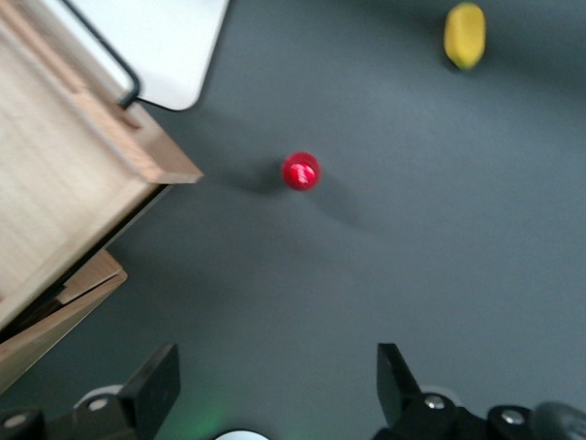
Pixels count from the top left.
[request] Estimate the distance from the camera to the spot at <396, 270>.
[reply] Around 25.0 inches
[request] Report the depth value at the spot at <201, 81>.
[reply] Around 23.0 inches
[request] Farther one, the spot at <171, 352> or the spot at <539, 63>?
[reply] The spot at <539, 63>
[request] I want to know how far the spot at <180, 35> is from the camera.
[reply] Around 22.6 inches
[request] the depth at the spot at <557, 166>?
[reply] Around 24.0 inches
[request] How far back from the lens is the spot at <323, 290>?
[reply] Around 25.2 inches
